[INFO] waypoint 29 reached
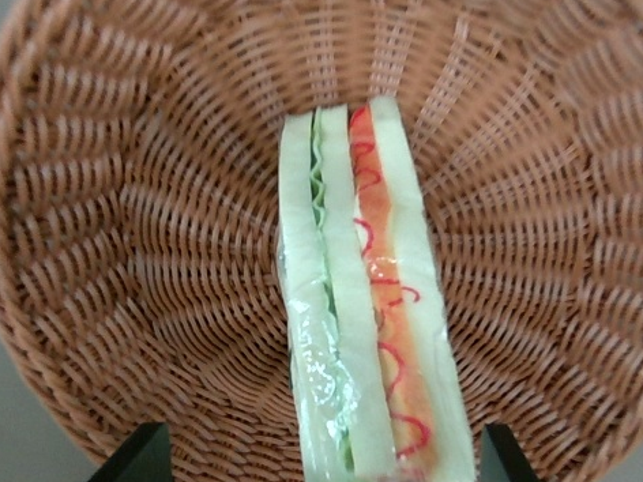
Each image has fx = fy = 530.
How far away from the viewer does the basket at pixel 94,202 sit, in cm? 24.2
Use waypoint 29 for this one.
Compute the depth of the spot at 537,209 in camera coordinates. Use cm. 22.9
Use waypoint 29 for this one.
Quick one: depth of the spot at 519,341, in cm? 25.1
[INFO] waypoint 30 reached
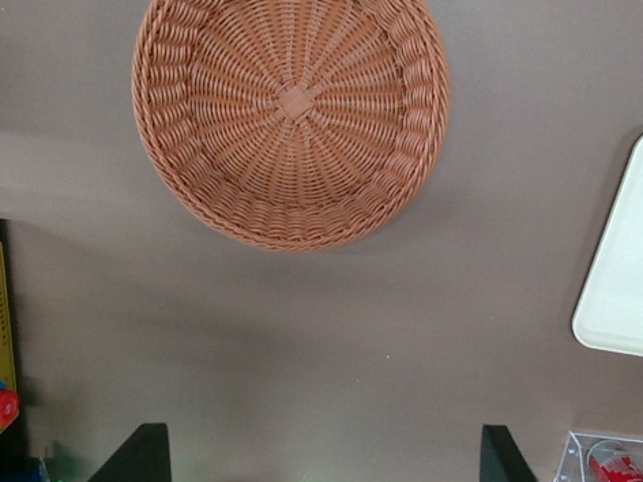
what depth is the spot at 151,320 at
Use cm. 64.6
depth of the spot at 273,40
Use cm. 52.5
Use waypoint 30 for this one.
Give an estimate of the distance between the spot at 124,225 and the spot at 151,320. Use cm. 11.9
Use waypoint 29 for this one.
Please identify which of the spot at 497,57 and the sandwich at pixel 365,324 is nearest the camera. sandwich at pixel 365,324
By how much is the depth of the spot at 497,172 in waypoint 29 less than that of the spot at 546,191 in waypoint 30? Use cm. 33.1
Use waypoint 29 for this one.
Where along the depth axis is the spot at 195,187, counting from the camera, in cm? 24.0
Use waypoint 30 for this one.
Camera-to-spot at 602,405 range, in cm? 63.3
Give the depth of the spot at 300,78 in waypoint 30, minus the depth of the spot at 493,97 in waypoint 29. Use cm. 31.6
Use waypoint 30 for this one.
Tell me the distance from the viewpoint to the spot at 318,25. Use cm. 51.8
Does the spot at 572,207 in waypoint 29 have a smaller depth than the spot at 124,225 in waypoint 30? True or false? True
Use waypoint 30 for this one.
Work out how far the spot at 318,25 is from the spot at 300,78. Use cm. 5.2
